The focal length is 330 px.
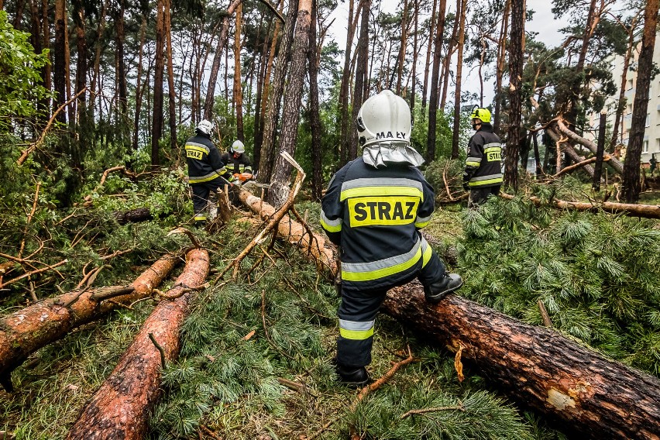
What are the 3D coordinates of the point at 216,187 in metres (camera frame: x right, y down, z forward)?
(-2.19, -0.63, 6.30)

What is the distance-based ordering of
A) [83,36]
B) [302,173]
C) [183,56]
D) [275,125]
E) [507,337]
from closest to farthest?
[507,337] < [302,173] < [275,125] < [83,36] < [183,56]

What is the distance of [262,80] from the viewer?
1705 centimetres

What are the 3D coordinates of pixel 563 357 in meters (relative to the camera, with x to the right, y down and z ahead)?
(1.35, 0.79, 1.89)

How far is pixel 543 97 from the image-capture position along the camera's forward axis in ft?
48.6

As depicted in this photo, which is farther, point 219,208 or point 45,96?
point 219,208

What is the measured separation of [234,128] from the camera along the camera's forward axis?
15.4 metres

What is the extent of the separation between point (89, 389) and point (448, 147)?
57.6 ft

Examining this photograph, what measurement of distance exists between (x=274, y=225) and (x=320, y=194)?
6670 millimetres

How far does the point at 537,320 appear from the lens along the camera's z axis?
2.41 m

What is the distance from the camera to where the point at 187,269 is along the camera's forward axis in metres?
3.65

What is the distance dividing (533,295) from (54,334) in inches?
141

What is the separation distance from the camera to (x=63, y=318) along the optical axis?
2352 millimetres

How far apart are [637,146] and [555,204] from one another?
539cm

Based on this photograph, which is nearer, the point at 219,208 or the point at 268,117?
the point at 219,208

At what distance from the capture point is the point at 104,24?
1538 centimetres

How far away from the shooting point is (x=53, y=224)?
12.4 feet

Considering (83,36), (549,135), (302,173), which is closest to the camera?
(302,173)

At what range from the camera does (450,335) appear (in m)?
2.40

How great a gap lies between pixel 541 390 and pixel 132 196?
20.4 ft

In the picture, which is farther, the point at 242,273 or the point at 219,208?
the point at 219,208

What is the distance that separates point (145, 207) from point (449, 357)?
587 centimetres

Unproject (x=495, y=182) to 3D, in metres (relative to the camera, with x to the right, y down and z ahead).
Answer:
(2.71, -0.62, 5.35)
